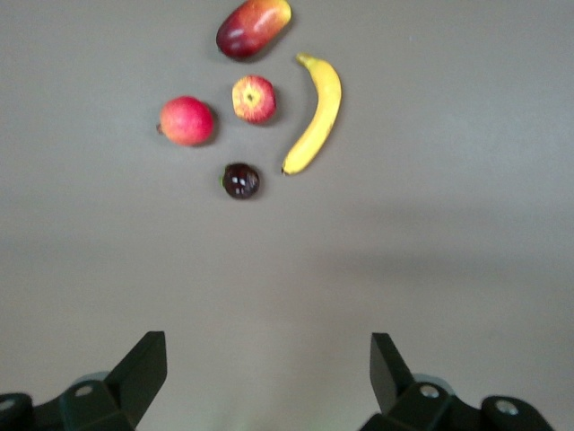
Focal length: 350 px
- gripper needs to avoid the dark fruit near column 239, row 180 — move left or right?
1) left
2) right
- 2
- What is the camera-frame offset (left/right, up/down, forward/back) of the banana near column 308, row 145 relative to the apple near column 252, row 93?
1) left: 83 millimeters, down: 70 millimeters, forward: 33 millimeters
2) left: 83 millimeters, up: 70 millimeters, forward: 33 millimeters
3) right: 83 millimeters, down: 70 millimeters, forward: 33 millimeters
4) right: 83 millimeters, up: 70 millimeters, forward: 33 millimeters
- 3
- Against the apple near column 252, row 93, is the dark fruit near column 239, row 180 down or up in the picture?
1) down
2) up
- 1
